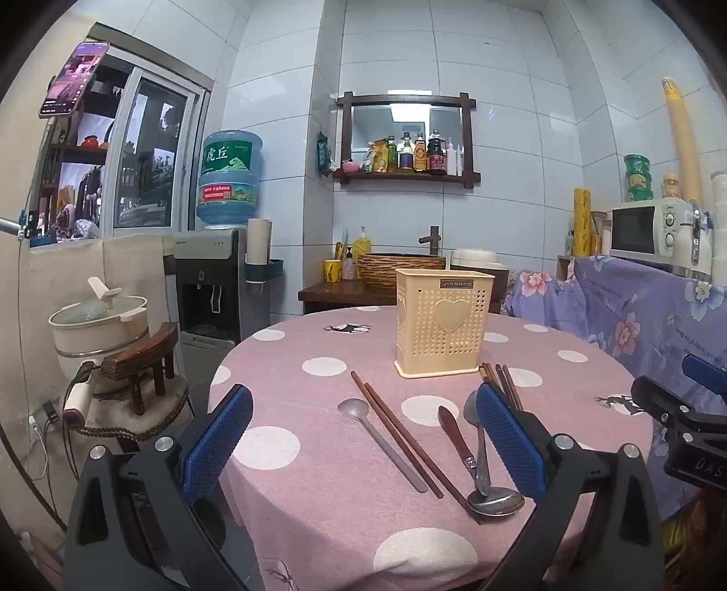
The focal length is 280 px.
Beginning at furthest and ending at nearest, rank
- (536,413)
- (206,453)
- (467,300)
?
(467,300)
(536,413)
(206,453)

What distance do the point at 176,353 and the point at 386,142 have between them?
4.685ft

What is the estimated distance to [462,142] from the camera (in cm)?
124.8

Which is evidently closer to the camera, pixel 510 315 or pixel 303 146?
pixel 510 315

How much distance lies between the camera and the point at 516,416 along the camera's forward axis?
0.079 meters

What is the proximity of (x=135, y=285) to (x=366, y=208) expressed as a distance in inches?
46.23

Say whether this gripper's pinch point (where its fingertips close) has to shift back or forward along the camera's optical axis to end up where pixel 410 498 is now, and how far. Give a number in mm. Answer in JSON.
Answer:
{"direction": "forward", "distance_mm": 57}

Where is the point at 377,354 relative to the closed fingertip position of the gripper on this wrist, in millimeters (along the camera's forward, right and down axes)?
(367, 25, 54)

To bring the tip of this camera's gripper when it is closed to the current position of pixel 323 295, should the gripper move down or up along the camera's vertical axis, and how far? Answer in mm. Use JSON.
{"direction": "up", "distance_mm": 73}

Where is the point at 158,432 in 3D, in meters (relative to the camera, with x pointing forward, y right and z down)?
(0.400, -0.409, 0.253)

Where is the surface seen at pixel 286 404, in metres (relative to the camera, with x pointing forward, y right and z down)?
(0.323, -0.098, 0.124)

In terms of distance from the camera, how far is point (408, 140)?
126.0 centimetres

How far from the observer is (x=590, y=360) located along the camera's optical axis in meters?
0.420

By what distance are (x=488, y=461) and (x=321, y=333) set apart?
450mm

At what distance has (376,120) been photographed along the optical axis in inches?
52.45

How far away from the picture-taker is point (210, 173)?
87.1cm

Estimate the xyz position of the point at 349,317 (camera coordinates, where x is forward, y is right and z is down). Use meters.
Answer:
(0.731, -0.039, 0.033)

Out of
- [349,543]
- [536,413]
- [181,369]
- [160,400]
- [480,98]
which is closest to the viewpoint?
[349,543]

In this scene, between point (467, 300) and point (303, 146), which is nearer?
point (467, 300)

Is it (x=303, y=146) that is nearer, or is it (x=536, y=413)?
(x=536, y=413)

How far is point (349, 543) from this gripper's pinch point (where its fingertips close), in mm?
133

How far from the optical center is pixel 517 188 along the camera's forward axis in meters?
1.266

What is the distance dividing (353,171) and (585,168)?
138.5 centimetres

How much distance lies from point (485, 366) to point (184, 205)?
128.3 centimetres

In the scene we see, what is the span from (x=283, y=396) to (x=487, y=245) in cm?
135.3

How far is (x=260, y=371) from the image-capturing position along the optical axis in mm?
409

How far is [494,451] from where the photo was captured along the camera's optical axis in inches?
9.23
